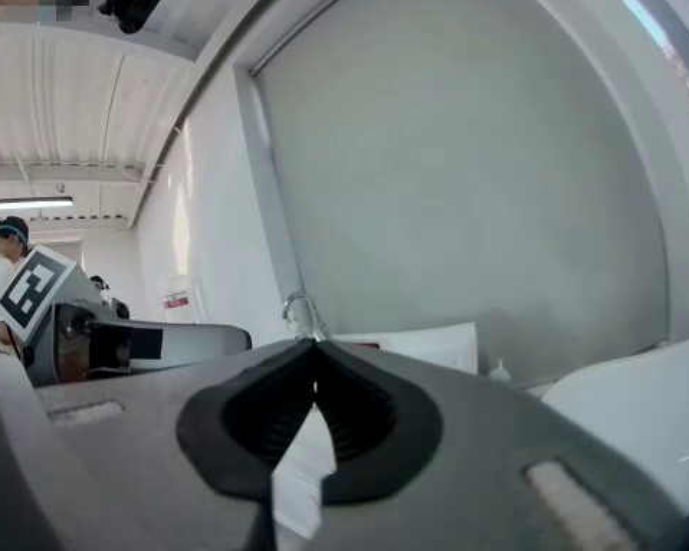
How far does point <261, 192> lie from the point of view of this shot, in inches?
Roughly 41.3 in from the viewpoint.
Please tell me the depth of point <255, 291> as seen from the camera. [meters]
Somewhere near 1.160 m.
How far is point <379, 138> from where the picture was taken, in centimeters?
Somewhere near 82.6 cm.
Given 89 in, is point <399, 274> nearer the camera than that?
yes
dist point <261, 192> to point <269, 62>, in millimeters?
They're about 1017 mm apart.
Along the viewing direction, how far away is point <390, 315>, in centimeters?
96.9 cm from the camera.
